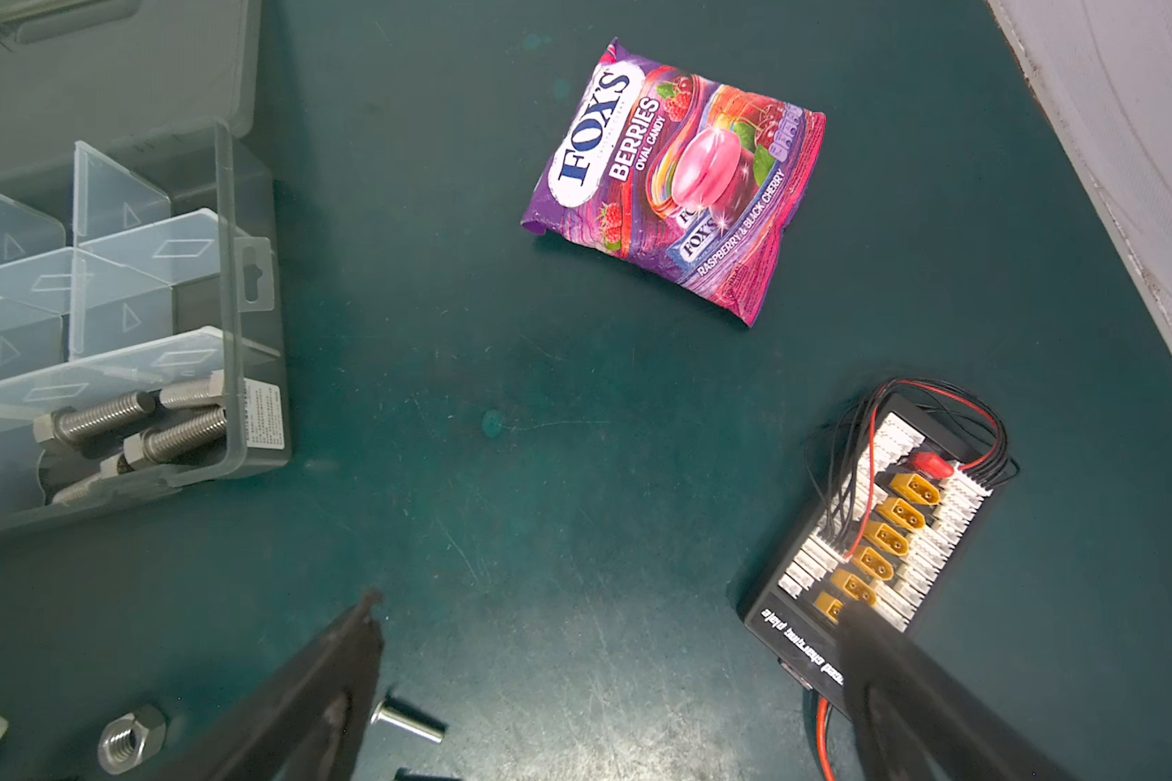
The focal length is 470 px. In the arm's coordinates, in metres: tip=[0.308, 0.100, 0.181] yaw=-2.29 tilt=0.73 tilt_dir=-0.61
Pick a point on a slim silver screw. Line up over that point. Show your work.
Slim silver screw: pixel (421, 729)
Where the gripper would land: (631, 547)
Offset right in the picture ≈ -0.109 m
Offset up in the picture ≈ -0.082 m
Picture right, in the arm's axes = (cos(yaw), sin(yaw)) = (cos(-2.29), sin(-2.29)) = (-0.659, -0.752)
Picture up, in the arm's axes = (-sin(yaw), cos(yaw)) = (0.752, -0.659)
Move = offset right × picture right + offset up × picture up = -0.109 × (-0.659, -0.752) + (-0.082) × (0.752, -0.659) = (0.010, 0.136) m
Goal = tip + move = (0.308, 0.100) + (0.010, 0.136) = (0.318, 0.236) m
Length of the move = √(0.010² + 0.136²) = 0.136 m
Lined up to begin with (within 0.02 m)? 0.136 ≥ 0.02, so no
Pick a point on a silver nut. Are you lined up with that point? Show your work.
Silver nut: pixel (133, 735)
Where the gripper would land: (631, 547)
Offset right in the picture ≈ -0.254 m
Offset up in the picture ≈ -0.084 m
Picture right, in the arm's axes = (cos(yaw), sin(yaw)) = (cos(-2.29), sin(-2.29)) = (-0.659, -0.752)
Picture up, in the arm's axes = (-sin(yaw), cos(yaw)) = (0.752, -0.659)
Move = offset right × picture right + offset up × picture up = -0.254 × (-0.659, -0.752) + (-0.084) × (0.752, -0.659) = (0.104, 0.246) m
Goal = tip + move = (0.308, 0.100) + (0.104, 0.246) = (0.412, 0.346) m
Length of the move = √(0.104² + 0.246²) = 0.267 m
Lined up (within 0.02 m)? 0.267 ≥ 0.02, so no
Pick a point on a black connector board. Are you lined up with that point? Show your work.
Black connector board: pixel (810, 578)
Where the gripper would land: (631, 547)
Offset right in the picture ≈ 0.089 m
Offset up in the picture ≈ -0.012 m
Picture right, in the arm's axes = (cos(yaw), sin(yaw)) = (cos(-2.29), sin(-2.29)) = (-0.659, -0.752)
Picture up, in the arm's axes = (-sin(yaw), cos(yaw)) = (0.752, -0.659)
Move = offset right × picture right + offset up × picture up = 0.089 × (-0.659, -0.752) + (-0.012) × (0.752, -0.659) = (-0.068, -0.059) m
Goal = tip + move = (0.308, 0.100) + (-0.068, -0.059) = (0.240, 0.041) m
Length of the move = √((-0.068)² + (-0.059)²) = 0.090 m
Lined up (within 0.02 m)? 0.090 ≥ 0.02, so no
